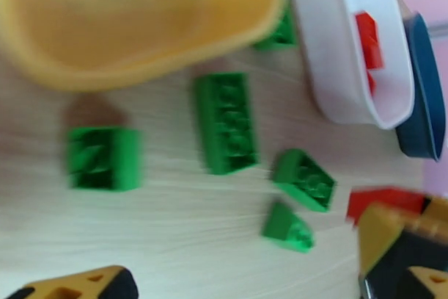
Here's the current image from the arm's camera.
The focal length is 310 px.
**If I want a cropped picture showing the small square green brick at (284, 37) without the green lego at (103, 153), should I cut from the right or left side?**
left

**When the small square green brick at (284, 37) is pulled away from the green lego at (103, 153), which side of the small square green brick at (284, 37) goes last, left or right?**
left

